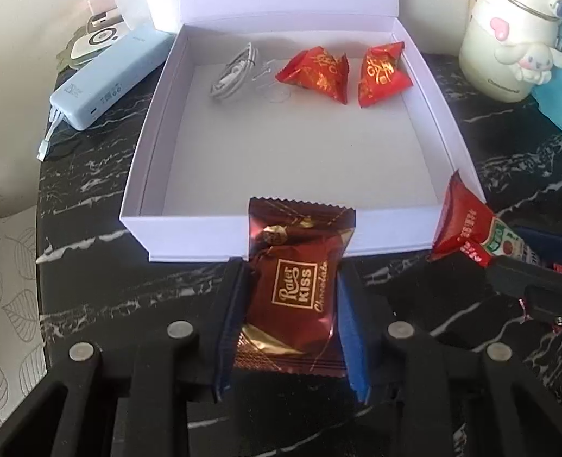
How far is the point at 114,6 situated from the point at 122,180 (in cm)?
30.1

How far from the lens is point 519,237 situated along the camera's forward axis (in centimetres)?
11.1

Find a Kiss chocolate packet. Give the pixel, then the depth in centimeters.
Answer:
[297, 278], 12.0 centimeters

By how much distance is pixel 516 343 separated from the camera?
19.0 centimetres

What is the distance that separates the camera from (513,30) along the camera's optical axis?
20.9 cm

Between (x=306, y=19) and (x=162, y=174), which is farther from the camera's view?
(x=306, y=19)

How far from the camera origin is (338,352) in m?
0.115

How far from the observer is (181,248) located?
21.8 centimetres

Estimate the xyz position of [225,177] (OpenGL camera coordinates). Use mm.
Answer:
(-44, 39, -259)

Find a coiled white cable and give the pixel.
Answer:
(237, 72)

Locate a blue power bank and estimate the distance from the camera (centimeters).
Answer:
(107,82), 28.7 centimeters

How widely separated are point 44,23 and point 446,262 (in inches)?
24.79

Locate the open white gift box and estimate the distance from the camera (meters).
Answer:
(172, 131), 0.268 meters

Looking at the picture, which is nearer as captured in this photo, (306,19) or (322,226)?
(322,226)

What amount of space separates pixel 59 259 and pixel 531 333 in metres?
0.374

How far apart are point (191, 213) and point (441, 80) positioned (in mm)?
294

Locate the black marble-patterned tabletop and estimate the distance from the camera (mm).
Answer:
(492, 316), 201 mm

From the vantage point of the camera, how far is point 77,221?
0.248m

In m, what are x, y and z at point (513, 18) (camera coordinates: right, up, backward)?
(0.214, 0.181, -0.203)

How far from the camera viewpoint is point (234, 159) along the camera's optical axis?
0.873 feet

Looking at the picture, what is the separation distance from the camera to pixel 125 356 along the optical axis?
76mm

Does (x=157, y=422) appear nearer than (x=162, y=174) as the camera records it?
Yes

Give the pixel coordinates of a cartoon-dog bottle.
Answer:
[509, 44]
